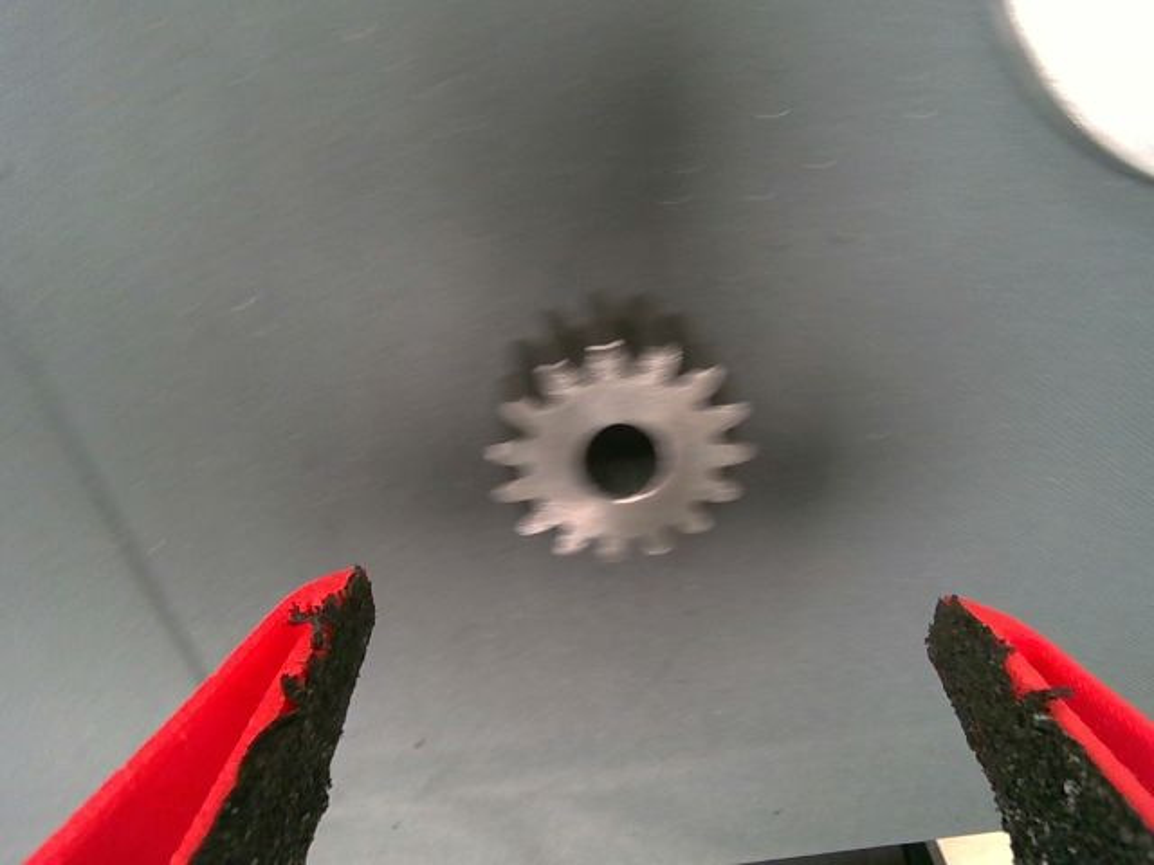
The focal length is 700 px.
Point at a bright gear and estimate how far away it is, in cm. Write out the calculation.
Position in the image: (619, 451)
Endpoints: (507, 465), (726, 435)
Size in pixels = √((726 - 507)² + (465 - 435)²) = 221 px
Physical size ≈ 3.6 cm
Distance from the camera = focal length × physical size / size in pixels = 700 × 3.6 / 221 = 11.4 cm
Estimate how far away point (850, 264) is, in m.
0.125
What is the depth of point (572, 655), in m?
0.169
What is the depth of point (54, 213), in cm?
11.0
